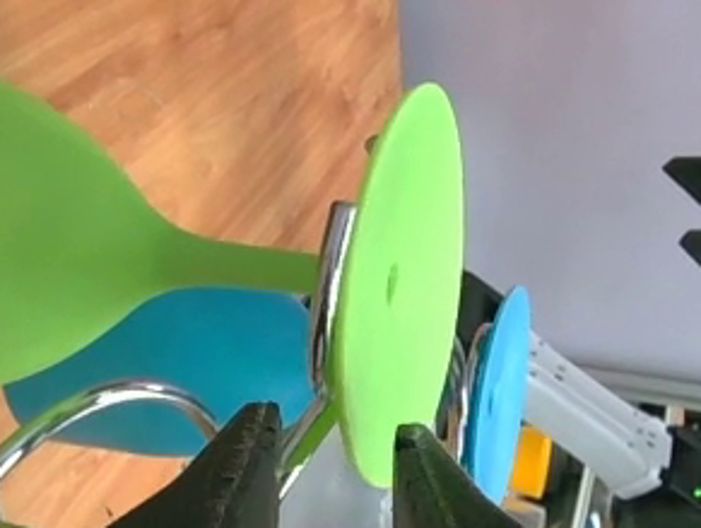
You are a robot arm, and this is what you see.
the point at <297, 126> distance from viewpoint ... 73cm.
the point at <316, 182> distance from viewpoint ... 78cm.
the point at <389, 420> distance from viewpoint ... 17cm.
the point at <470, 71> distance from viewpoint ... 101cm.
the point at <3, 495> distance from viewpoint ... 44cm.
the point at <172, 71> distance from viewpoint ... 55cm.
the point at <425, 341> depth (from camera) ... 19cm.
